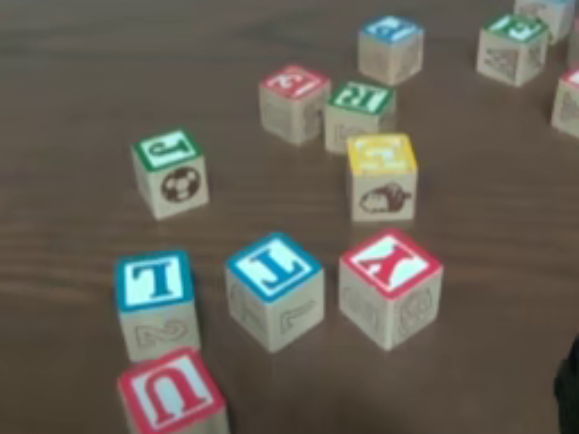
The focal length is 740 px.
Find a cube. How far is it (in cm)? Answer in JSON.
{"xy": [392, 274], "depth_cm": 28.7}
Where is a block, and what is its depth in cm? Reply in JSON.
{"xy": [173, 398], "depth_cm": 25.0}
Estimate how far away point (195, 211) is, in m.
0.38
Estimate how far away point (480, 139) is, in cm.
40.0
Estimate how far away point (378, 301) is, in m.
0.28
